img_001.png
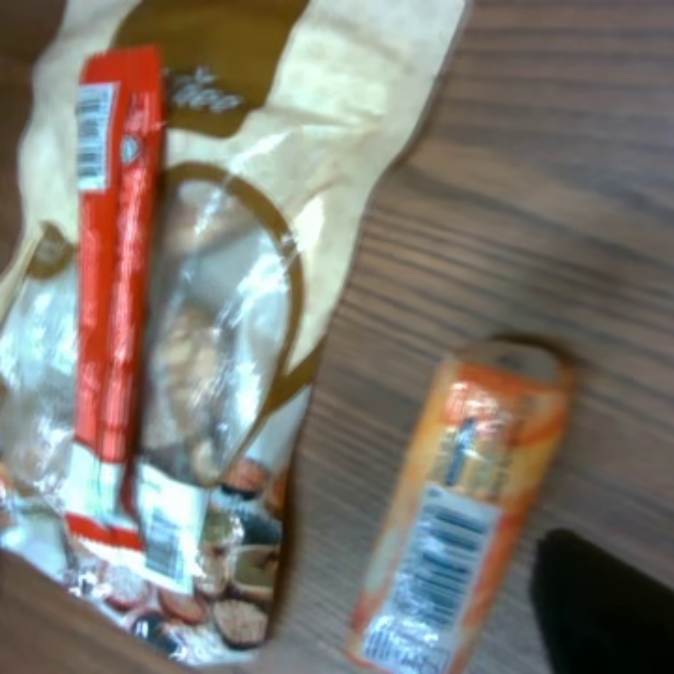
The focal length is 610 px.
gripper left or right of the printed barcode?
right
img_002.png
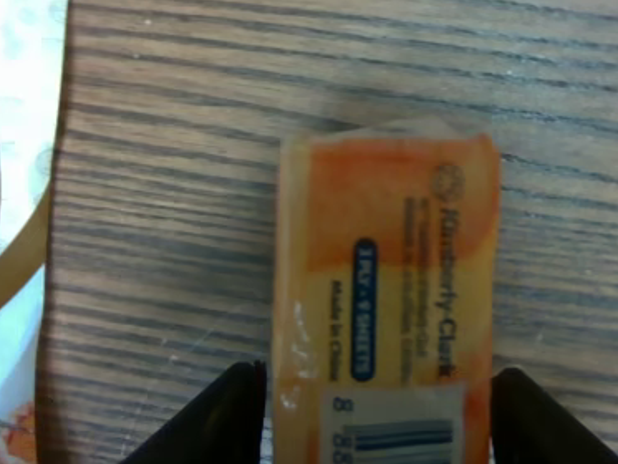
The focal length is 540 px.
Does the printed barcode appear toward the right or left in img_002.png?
right
